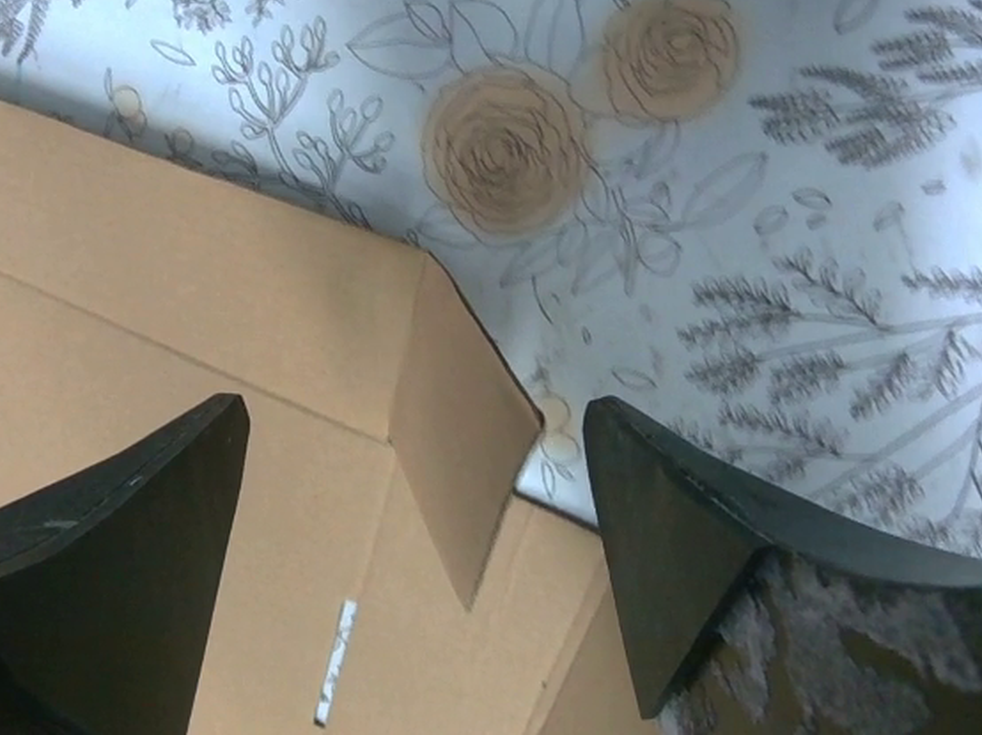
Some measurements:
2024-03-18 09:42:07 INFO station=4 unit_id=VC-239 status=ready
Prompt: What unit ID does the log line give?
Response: The unit ID in the log line is VC-239.

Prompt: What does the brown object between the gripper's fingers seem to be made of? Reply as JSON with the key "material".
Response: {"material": "cardboard"}

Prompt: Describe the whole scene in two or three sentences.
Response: Two dark gripper fingers reach in from the lower left and right over a creased piece of tan cardboard, with one flap standing up between them. The cardboard lies on a pale surface printed with grey leafy sprigs and tan, rose-like flowers.

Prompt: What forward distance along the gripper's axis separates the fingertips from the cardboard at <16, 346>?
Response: 7.7 cm.

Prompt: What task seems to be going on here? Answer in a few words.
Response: Folding or unfolding a box

